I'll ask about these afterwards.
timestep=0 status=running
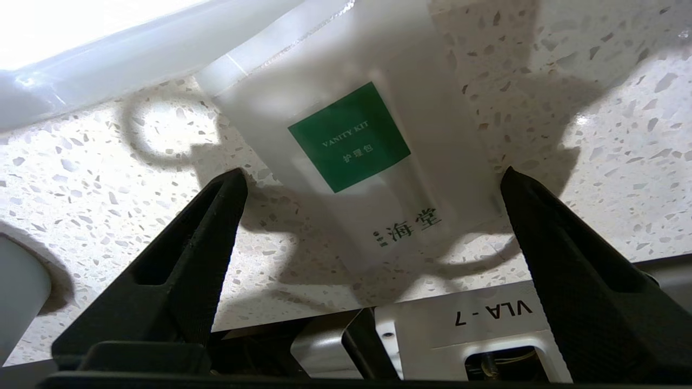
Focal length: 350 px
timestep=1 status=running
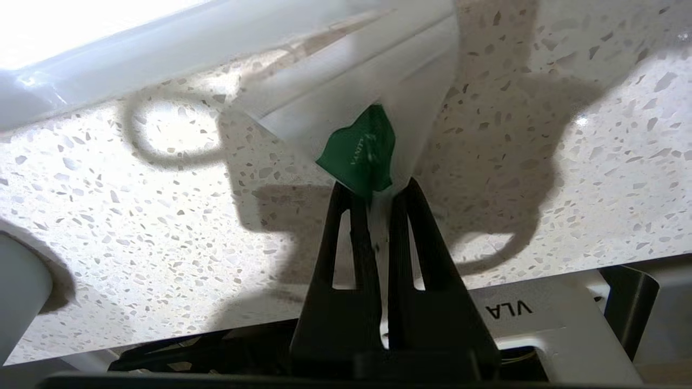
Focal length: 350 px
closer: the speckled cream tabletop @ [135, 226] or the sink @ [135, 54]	the sink
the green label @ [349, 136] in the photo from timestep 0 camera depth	11.4 centimetres
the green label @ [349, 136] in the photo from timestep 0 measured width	3.1 centimetres
